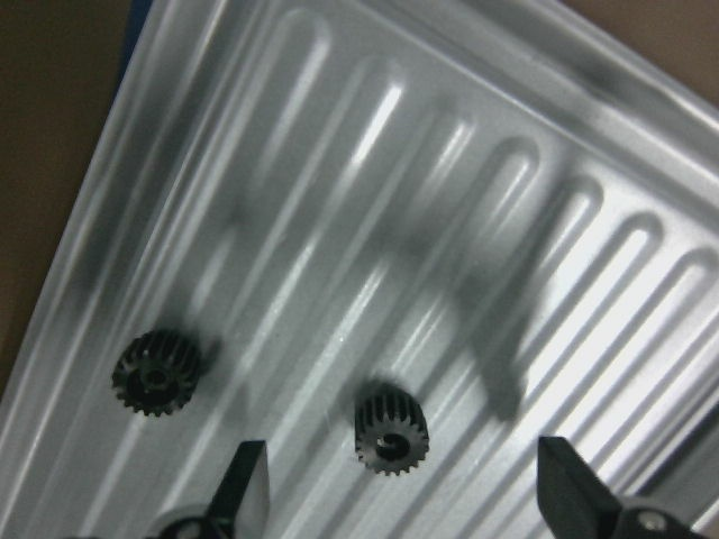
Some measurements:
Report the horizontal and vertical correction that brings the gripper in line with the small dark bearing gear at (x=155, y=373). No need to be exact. 0.07 m left, then 0.03 m up.
